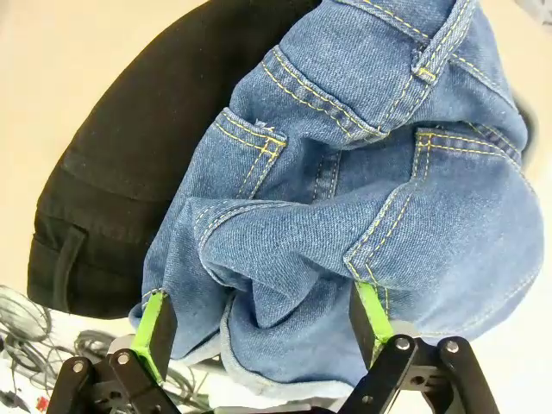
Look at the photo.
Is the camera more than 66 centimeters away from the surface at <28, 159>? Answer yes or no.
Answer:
no
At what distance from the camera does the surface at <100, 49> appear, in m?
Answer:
Relative to the camera, the surface at <100, 49> sits at a depth of 0.240 meters.
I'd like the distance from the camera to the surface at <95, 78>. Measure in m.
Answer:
In this image, the depth of the surface at <95, 78> is roughly 0.253 meters.
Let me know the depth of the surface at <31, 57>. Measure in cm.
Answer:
Looking through the camera, the surface at <31, 57> is about 23.2 centimeters away.
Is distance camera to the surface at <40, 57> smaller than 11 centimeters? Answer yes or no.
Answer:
no
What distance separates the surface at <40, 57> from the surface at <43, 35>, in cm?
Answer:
The Euclidean distance from the surface at <40, 57> to the surface at <43, 35> measures 2.4 centimeters.
